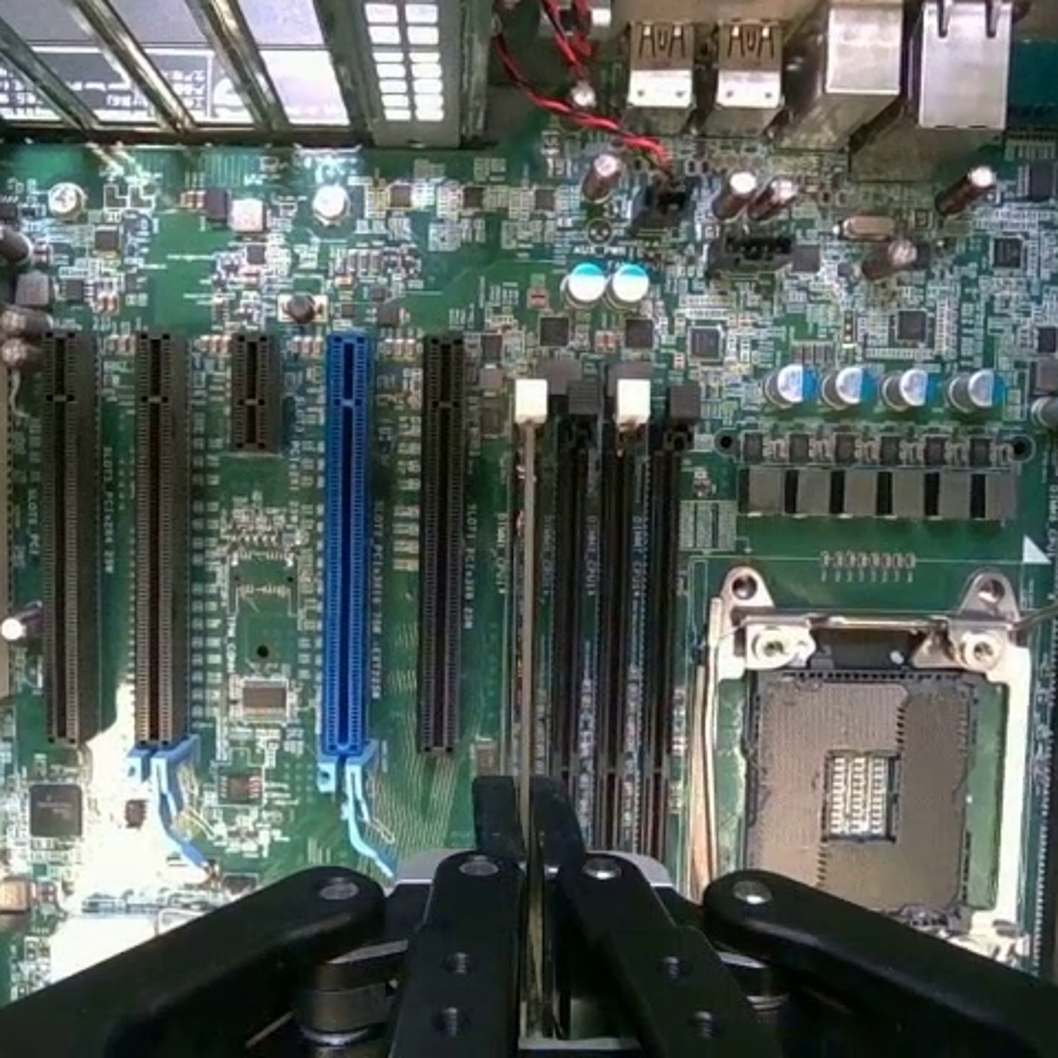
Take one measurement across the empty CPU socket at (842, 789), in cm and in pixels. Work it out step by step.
Physical span ≈ 4.8 cm
Edges: (751, 786), (963, 793)
Span in pixels = √((963 - 751)² + (793 - 786)²) = 212 px
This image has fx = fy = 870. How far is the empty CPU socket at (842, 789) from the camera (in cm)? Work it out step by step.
Depth = focal length · physical span / span in pixels = 870 · 4.8 / 212 = 19.7 cm
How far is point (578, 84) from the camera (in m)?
0.176
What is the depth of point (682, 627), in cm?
19.4
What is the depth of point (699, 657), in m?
0.190
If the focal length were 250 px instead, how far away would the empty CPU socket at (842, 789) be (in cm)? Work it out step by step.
Depth = focal length · physical span / span in pixels = 250 · 4.8 / 212 = 5.7 cm
